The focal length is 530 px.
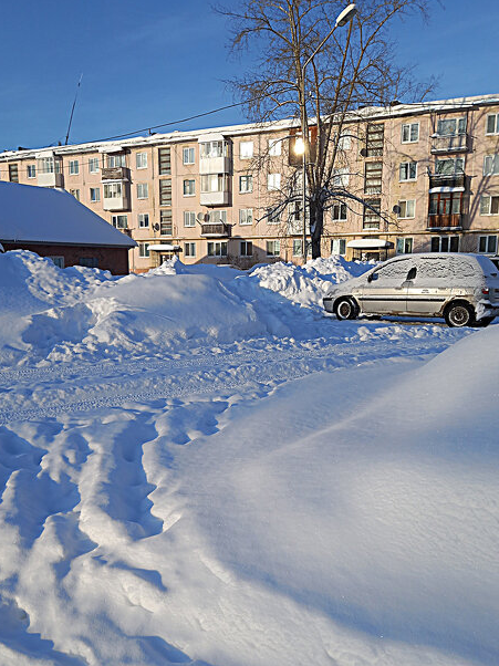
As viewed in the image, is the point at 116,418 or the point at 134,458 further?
the point at 116,418

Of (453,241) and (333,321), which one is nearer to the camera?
(333,321)

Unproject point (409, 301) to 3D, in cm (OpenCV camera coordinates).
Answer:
(384, -74, 1319)

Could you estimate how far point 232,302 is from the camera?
11.5m

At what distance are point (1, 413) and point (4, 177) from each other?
56917 millimetres

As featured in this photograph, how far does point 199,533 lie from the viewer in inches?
116

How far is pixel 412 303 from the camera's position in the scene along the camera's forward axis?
43.2ft

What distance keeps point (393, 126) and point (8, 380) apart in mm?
41830

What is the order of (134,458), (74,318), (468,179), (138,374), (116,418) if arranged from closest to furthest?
1. (134,458)
2. (116,418)
3. (138,374)
4. (74,318)
5. (468,179)

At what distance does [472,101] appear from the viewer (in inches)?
1583

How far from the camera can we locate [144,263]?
167 ft

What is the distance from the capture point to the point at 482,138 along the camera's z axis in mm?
40821

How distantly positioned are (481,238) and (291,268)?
29774 mm

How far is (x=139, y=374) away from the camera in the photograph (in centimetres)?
736

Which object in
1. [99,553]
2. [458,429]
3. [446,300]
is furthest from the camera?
[446,300]

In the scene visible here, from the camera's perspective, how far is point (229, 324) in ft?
34.6

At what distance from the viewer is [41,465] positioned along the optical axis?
4034 mm

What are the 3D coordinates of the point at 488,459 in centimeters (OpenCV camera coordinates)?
(132, 70, 299)

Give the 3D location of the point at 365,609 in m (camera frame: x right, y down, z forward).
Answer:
(0.52, 1.23, 2.32)

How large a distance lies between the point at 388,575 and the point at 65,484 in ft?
7.76

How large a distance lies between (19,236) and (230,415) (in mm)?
22189

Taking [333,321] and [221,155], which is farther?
[221,155]

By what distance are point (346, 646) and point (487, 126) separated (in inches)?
1763
